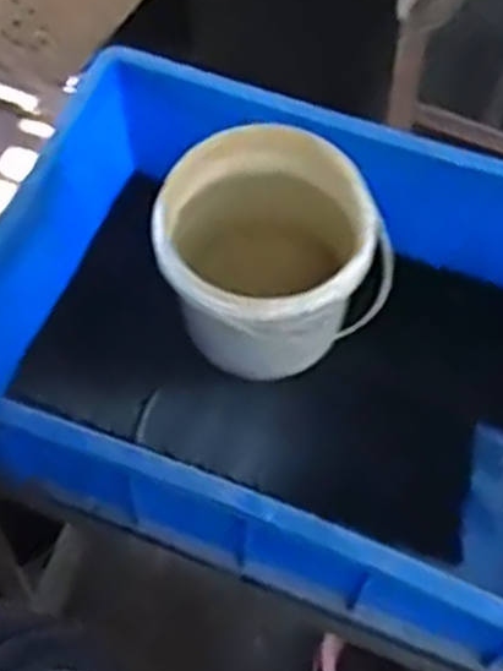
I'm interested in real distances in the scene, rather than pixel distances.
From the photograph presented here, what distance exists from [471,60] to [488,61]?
0.04 meters

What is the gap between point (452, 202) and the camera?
2.579 ft

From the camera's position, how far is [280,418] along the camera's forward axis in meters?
0.78

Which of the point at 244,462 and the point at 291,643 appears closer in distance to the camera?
the point at 244,462

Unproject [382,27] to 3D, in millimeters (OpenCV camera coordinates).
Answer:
(180, -423, 1332)

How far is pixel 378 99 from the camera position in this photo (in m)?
1.39

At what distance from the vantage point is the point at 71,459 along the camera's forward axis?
70.1 cm

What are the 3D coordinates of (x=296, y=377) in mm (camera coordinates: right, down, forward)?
(38, 37, 793)

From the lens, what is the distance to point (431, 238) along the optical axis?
80.6 cm

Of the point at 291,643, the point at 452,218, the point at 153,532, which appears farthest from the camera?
the point at 291,643

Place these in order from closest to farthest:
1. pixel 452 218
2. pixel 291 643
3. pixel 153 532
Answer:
pixel 153 532 → pixel 452 218 → pixel 291 643

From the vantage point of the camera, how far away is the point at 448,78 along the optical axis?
75.82 inches

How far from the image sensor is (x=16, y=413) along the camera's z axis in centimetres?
62.1

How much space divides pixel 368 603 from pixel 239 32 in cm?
91.2

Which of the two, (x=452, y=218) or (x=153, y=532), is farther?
(x=452, y=218)

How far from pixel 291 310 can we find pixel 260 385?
0.427ft

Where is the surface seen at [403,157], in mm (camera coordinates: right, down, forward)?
(121, -142, 769)

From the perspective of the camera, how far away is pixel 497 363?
811 millimetres

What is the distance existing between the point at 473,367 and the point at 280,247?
194mm

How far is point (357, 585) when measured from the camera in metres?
0.68

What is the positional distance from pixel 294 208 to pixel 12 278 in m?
0.24

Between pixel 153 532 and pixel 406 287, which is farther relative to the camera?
pixel 406 287

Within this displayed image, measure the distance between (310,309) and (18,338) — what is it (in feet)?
0.84
